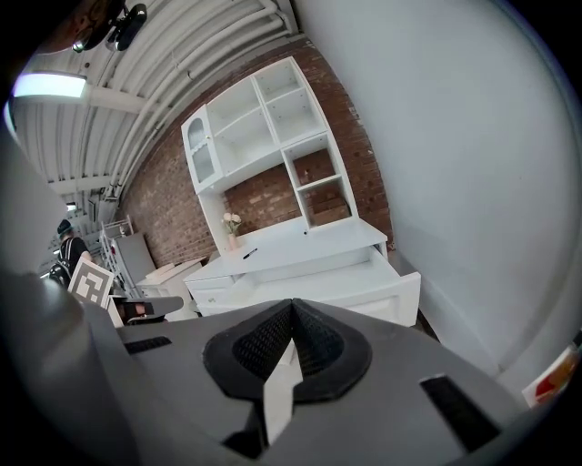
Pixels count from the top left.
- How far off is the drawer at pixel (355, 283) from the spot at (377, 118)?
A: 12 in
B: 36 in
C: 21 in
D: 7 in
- B
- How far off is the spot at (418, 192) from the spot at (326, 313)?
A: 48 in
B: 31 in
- B
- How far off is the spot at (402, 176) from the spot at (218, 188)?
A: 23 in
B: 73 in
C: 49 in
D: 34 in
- C
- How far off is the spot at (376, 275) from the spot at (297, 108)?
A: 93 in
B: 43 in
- B
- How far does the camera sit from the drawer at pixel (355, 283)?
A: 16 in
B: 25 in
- A
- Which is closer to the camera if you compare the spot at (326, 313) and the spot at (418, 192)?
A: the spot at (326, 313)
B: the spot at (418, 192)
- A
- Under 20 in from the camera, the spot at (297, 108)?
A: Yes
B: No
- B
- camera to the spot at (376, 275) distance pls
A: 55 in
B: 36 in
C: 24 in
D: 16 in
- D
